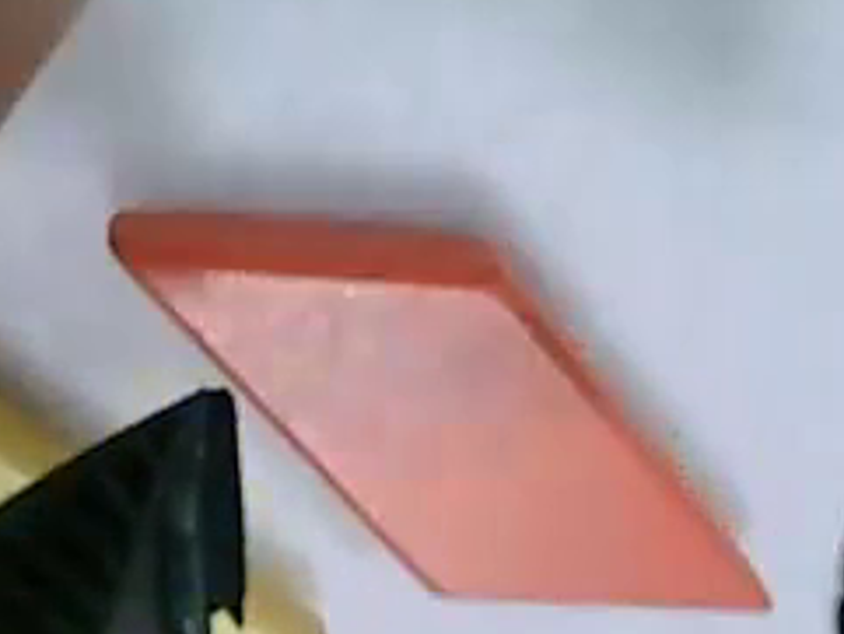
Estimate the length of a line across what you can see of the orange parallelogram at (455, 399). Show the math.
Physical size ≈ 2.9 cm
Edge pixels: (349, 499), (545, 315)
Size in pixels = √((545 − 349)² + (499 − 315)²) = 269 px
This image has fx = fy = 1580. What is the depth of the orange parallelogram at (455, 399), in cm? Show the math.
Distance = focal length × physical size / size in pixels = 1580 × 2.9 / 269 = 17.0 cm
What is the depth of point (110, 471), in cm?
11.6
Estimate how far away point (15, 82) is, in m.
0.135
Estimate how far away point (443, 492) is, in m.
0.167
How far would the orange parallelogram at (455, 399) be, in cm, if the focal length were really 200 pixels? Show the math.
Distance = focal length × physical size / size in pixels = 200 × 2.9 / 269 = 2.2 cm
